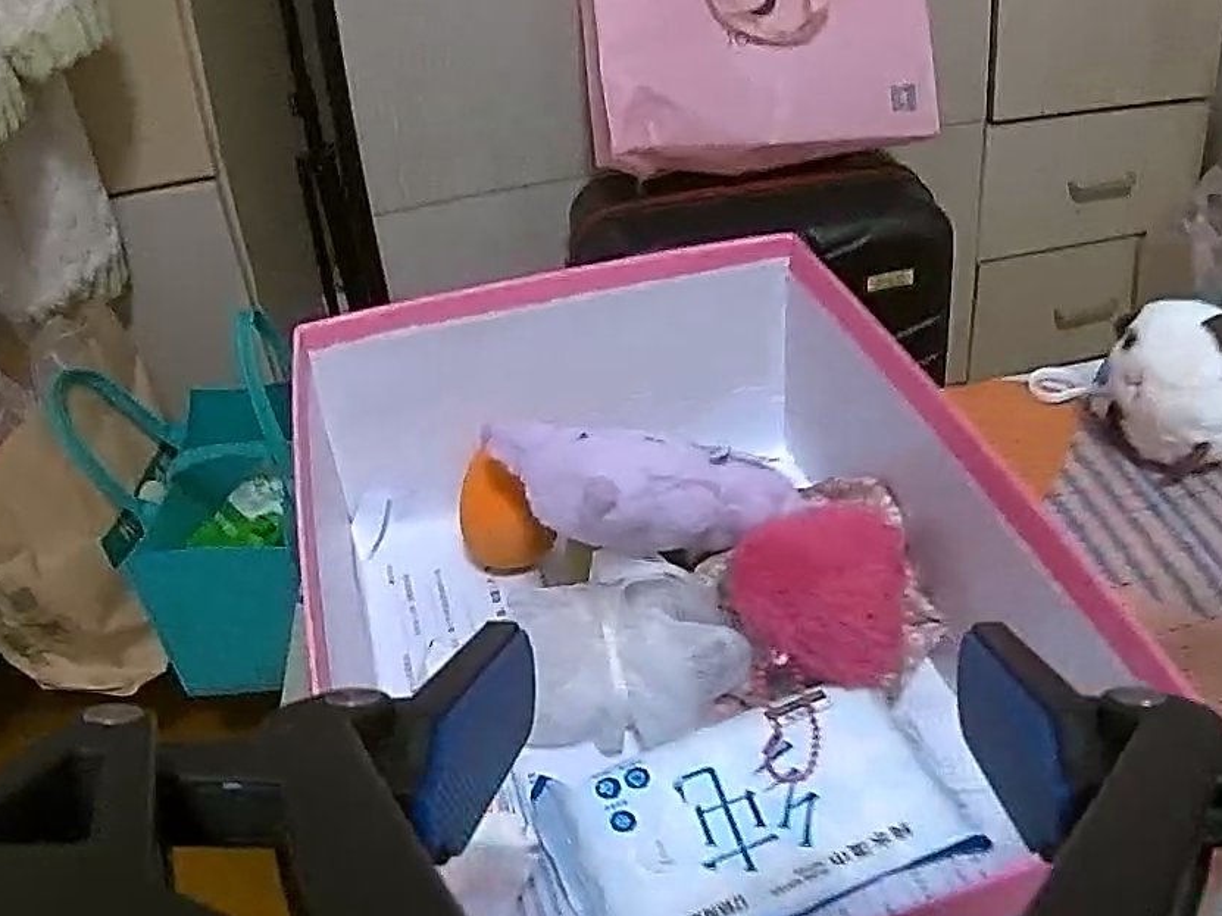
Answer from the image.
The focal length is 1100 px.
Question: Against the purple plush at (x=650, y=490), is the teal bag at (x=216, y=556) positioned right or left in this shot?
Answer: left

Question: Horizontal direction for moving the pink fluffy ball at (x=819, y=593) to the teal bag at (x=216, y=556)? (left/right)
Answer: left

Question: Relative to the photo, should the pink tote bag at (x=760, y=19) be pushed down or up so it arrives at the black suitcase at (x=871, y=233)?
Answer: down

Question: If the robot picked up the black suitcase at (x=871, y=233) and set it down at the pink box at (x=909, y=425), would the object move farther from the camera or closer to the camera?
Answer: closer

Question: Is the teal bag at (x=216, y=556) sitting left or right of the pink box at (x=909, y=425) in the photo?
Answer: left

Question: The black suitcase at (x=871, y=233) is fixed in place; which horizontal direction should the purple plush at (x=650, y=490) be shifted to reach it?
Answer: right

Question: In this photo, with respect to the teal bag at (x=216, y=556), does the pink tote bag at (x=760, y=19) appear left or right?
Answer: right

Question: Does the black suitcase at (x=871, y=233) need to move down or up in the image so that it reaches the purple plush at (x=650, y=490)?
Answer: down

